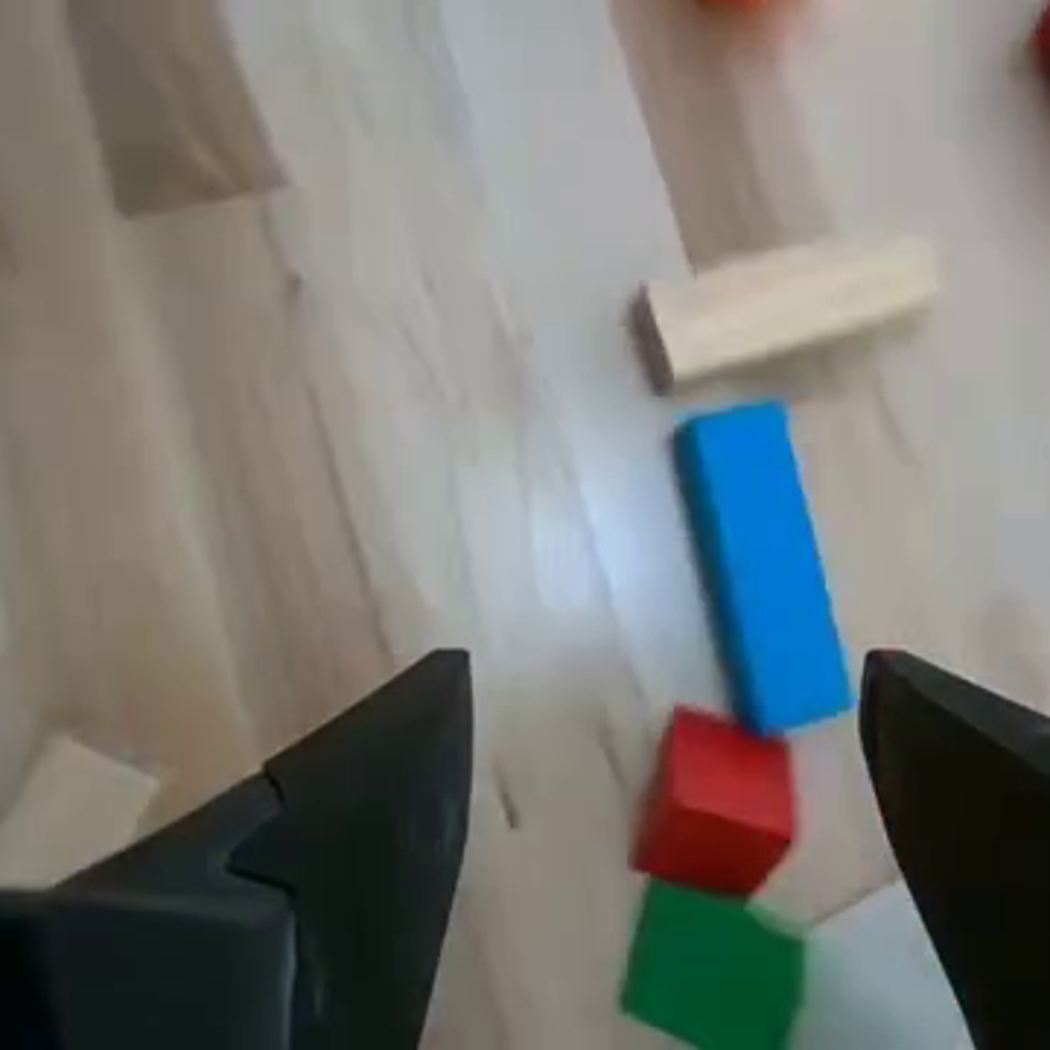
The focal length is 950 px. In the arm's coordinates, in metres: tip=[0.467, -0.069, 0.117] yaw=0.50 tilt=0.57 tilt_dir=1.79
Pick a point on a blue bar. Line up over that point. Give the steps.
Blue bar: at (756, 564)
Where the gripper would land: (551, 696)
Offset right in the image: about 0.046 m
Offset up in the image: about 0.030 m
Image right, in the arm's axes = (cos(yaw), sin(yaw)) = (cos(0.50), sin(0.50)) = (0.878, 0.479)
Image up, in the arm's axes = (-sin(yaw), cos(yaw)) = (-0.479, 0.878)
Move = offset right * image right + offset up * image up = 0.046 * (0.878, 0.479) + 0.030 * (-0.479, 0.878) = (0.026, 0.048) m
New position = tip + move = (0.467, -0.069) + (0.026, 0.048) = (0.493, -0.021) m
Length of the move = sqrt(0.026^2 + 0.048^2) = 0.055 m
Lined up to begin with (within 0.02 m)? 0.055 >= 0.02, so no
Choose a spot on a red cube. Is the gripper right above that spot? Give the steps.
Red cube: at (713, 803)
Where the gripper would land: (551, 696)
Offset right in the image: about 0.034 m
Offset up in the image: about -0.023 m
Image right, in the arm's axes = (cos(yaw), sin(yaw)) = (cos(0.50), sin(0.50)) = (0.878, 0.479)
Image up, in the arm's axes = (-sin(yaw), cos(yaw)) = (-0.479, 0.878)
Move = offset right * image right + offset up * image up = 0.034 * (0.878, 0.479) + (-0.023) * (-0.479, 0.878) = (0.041, -0.004) m
New position = tip + move = (0.467, -0.069) + (0.041, -0.004) = (0.508, -0.073) m
Length of the move = sqrt(0.041^2 + (-0.004)^2) = 0.041 m
Lined up (within 0.02 m)? 0.041 >= 0.02, so no
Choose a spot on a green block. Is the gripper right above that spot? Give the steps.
Green block: at (704, 963)
Where the gripper would land: (551, 696)
Offset right in the image: about 0.033 m
Offset up in the image: about -0.058 m
Image right, in the arm's axes = (cos(yaw), sin(yaw)) = (cos(0.50), sin(0.50)) = (0.878, 0.479)
Image up, in the arm's axes = (-sin(yaw), cos(yaw)) = (-0.479, 0.878)
Move = offset right * image right + offset up * image up = 0.033 * (0.878, 0.479) + (-0.058) * (-0.479, 0.878) = (0.057, -0.035) m
New position = tip + move = (0.467, -0.069) + (0.057, -0.035) = (0.524, -0.104) m
Length of the move = sqrt(0.057^2 + (-0.035)^2) = 0.067 m
Lined up (within 0.02 m)? 0.067 >= 0.02, so no
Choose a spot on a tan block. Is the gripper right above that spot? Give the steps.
Tan block: at (786, 313)
Where the gripper would land: (551, 696)
Offset right in the image: about 0.053 m
Offset up in the image: about 0.091 m
Image right, in the arm's axes = (cos(yaw), sin(yaw)) = (cos(0.50), sin(0.50)) = (0.878, 0.479)
Image up, in the arm's axes = (-sin(yaw), cos(yaw)) = (-0.479, 0.878)
Move = offset right * image right + offset up * image up = 0.053 * (0.878, 0.479) + 0.091 * (-0.479, 0.878) = (0.003, 0.105) m
New position = tip + move = (0.467, -0.069) + (0.003, 0.105) = (0.470, 0.036) m
Length of the move = sqrt(0.003^2 + 0.105^2) = 0.105 m
Lined up (within 0.02 m)? 0.105 >= 0.02, so no
